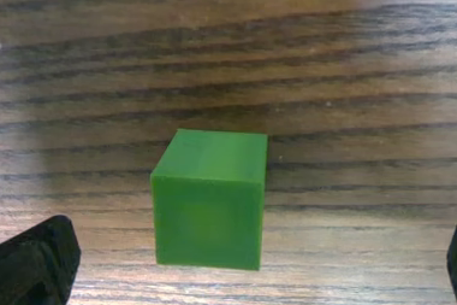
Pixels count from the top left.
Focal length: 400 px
In the photo, the green cube is found to the left of the gripper.
The distance between the lens and the green cube is 9 cm.
For the jaws to point directly at the green cube, the camera frame direction is up.
